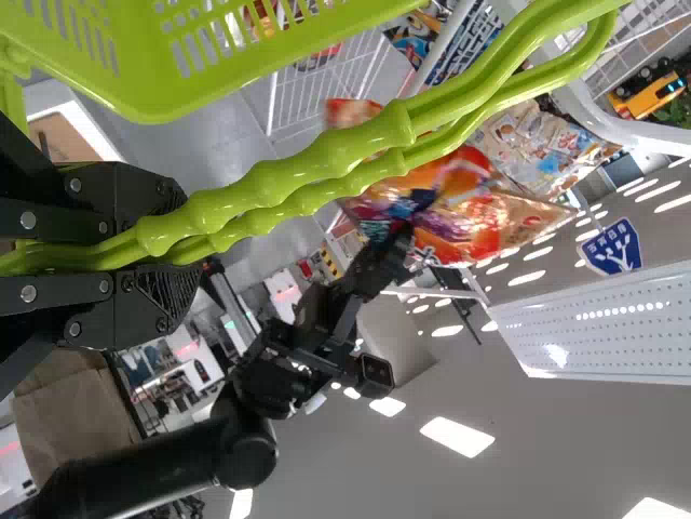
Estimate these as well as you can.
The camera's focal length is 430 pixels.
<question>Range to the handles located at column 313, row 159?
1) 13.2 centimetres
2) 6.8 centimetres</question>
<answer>1)</answer>
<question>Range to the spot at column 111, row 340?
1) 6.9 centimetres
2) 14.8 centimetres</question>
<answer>2)</answer>
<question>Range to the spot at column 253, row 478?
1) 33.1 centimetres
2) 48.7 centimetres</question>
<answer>2)</answer>
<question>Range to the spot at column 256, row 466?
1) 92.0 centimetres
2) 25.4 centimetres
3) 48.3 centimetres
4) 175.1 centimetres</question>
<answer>3)</answer>
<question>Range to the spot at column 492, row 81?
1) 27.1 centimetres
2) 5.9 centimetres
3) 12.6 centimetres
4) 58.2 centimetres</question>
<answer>3)</answer>
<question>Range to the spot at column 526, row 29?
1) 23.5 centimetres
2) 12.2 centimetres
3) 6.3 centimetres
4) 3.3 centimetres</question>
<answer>2)</answer>
